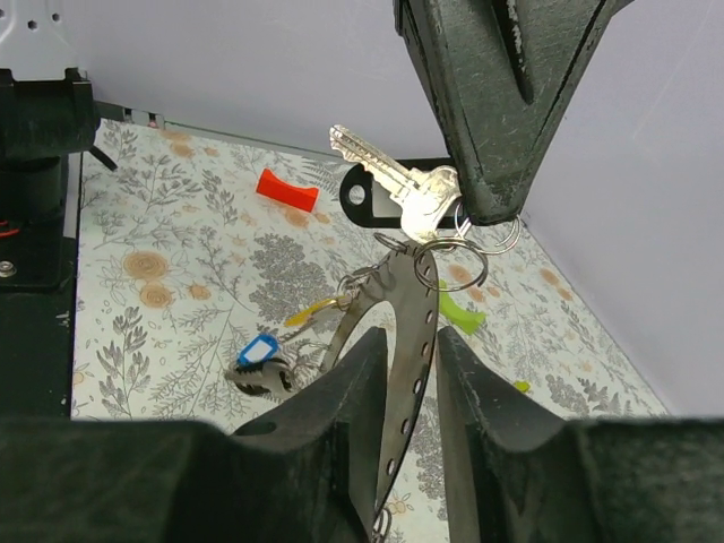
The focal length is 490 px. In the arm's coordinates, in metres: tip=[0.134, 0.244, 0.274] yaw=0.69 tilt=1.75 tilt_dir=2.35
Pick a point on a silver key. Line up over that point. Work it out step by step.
Silver key: at (423, 191)
Where the gripper would land: (402, 349)
Gap right in the image ~ -0.010 m (as if seen from straight overhead; perspective puts the point's pixel right of the landing spot)
Gap up in the image ~ 0.027 m
Image right, in the arm's axes = (cos(yaw), sin(yaw)) = (cos(0.69), sin(0.69)) = (0.771, 0.637)
Image up, in the arm's axes = (-sin(yaw), cos(yaw)) = (-0.637, 0.771)
Move = gap right * image right + gap up * image up = -0.010 * (0.771, 0.637) + 0.027 * (-0.637, 0.771) = (-0.025, 0.014) m
New position = tip + move = (0.134, 0.244) + (-0.025, 0.014) = (0.109, 0.258) m
Distance to move = sqrt((-0.025)**2 + 0.014**2) = 0.029 m
Lined up to begin with (within 0.02 m)? 0.029 >= 0.02, so no
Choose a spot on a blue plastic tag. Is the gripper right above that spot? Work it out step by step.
Blue plastic tag: at (257, 353)
Where the gripper would land: (402, 349)
Gap right in the image ~ -0.036 m
Gap up in the image ~ 0.200 m
Image right, in the arm's axes = (cos(yaw), sin(yaw)) = (cos(0.69), sin(0.69)) = (0.771, 0.637)
Image up, in the arm's axes = (-sin(yaw), cos(yaw)) = (-0.637, 0.771)
Move = gap right * image right + gap up * image up = -0.036 * (0.771, 0.637) + 0.200 * (-0.637, 0.771) = (-0.155, 0.131) m
New position = tip + move = (0.134, 0.244) + (-0.155, 0.131) = (-0.021, 0.375) m
Distance to move = sqrt((-0.155)**2 + 0.131**2) = 0.203 m
Lined up (within 0.02 m)? 0.203 >= 0.02, so no
